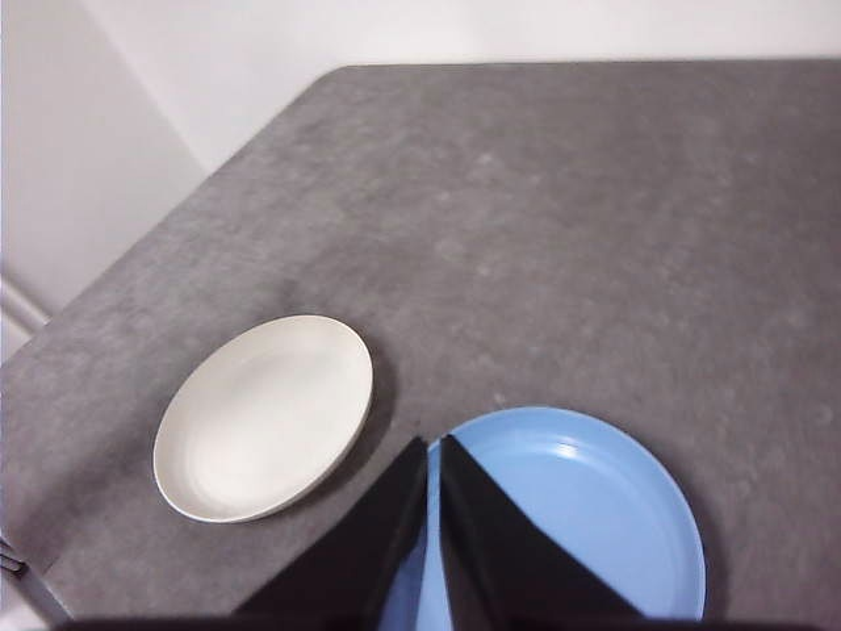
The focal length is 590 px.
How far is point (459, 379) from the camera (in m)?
0.48
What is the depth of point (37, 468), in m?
0.57
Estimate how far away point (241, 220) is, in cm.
75.5
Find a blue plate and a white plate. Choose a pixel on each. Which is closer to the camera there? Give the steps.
Blue plate: at (578, 526), depth ≈ 37.2 cm
White plate: at (264, 417), depth ≈ 51.8 cm
Depths: 37.2 < 51.8
Closer: blue plate
